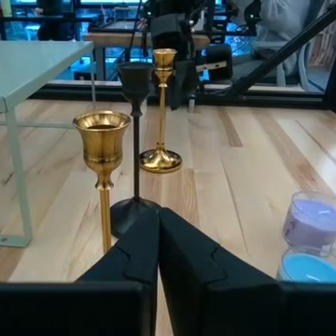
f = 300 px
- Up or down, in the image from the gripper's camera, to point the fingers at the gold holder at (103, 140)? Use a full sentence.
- To face the gold holder at (103, 140) head-on, the arm should shift in its camera frame up.
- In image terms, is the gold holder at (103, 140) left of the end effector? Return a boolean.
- true
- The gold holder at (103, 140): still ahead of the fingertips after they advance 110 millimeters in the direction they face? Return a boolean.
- false
